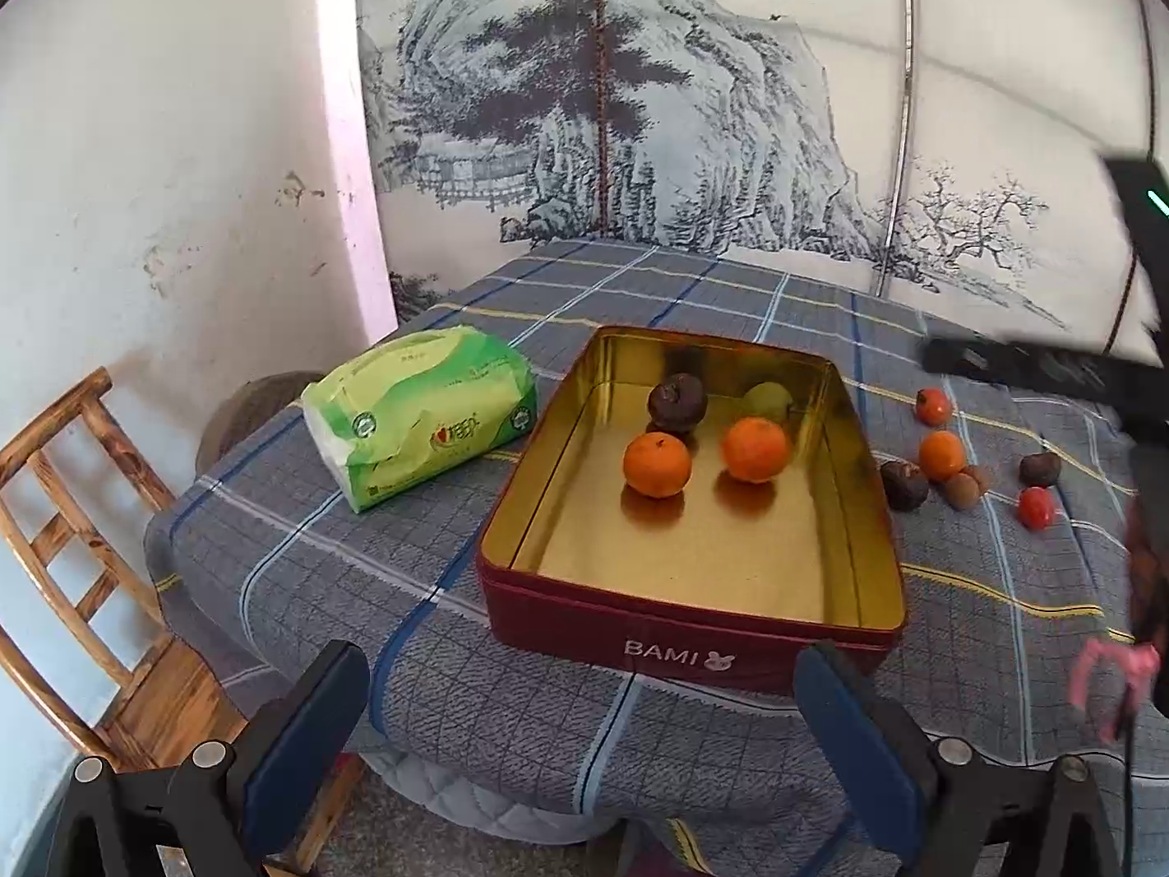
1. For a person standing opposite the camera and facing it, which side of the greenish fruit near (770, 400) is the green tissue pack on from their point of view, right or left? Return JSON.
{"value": "right"}
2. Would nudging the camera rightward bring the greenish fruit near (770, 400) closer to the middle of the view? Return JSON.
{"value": "yes"}
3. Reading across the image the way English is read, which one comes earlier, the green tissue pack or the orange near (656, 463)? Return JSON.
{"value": "the green tissue pack"}
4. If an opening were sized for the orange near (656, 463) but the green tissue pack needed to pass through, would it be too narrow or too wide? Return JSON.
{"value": "too narrow"}
